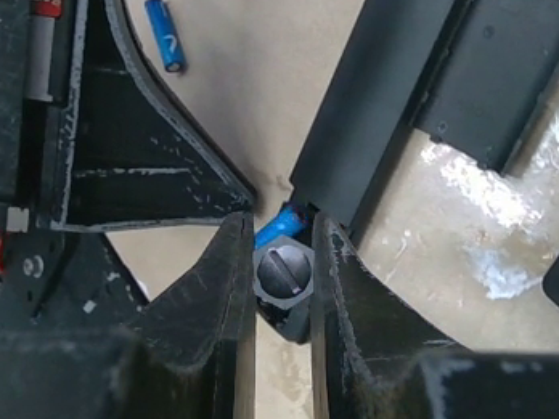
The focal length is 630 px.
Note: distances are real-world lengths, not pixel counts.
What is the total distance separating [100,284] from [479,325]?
0.731ft

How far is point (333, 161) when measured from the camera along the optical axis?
240 mm

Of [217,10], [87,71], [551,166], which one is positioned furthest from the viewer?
[217,10]

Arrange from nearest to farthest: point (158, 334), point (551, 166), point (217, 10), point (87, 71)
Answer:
point (158, 334) → point (551, 166) → point (87, 71) → point (217, 10)

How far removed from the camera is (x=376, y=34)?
0.228 metres

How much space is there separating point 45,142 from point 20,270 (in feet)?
0.729

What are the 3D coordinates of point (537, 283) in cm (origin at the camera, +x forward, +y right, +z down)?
(19.9, 8.1, 2.3)

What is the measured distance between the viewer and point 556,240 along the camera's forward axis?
0.195 metres

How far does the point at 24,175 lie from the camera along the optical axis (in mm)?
221

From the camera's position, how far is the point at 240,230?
0.425 ft

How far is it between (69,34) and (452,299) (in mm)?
156

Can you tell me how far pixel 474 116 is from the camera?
210 mm

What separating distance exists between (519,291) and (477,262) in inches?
0.65

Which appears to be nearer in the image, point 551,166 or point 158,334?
point 158,334

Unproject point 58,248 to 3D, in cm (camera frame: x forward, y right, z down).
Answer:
(37.9, -13.1, 2.2)

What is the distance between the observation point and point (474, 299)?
21.3 cm

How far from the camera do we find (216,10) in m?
0.301

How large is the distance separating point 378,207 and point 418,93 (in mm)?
46

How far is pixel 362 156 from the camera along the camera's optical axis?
0.758 ft

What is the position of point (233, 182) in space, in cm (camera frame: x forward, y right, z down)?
(25.4, -1.8, -1.1)

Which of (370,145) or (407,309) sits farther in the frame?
(370,145)

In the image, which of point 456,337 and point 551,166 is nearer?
point 551,166

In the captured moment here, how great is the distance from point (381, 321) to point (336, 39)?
7.33 inches
